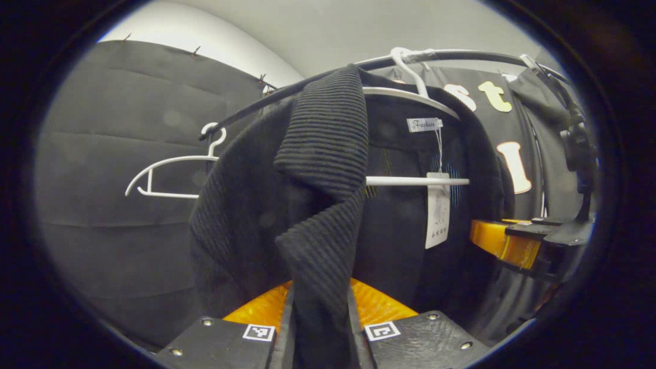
is the point at (393, 129) further away than 10 in from cam
(1) Yes (2) No
(2) No
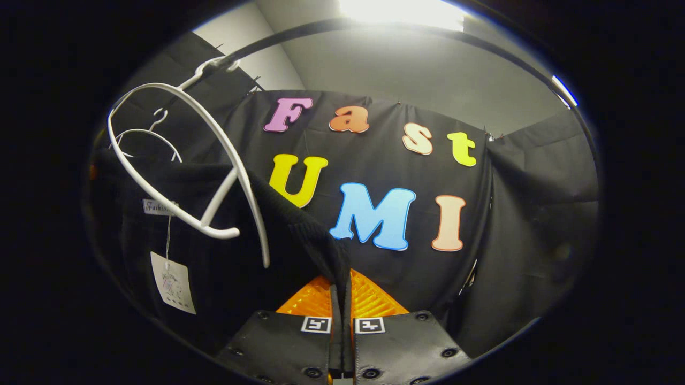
is the point at (431, 276) further away than 20 in from cam
(1) No (2) Yes
(2) Yes
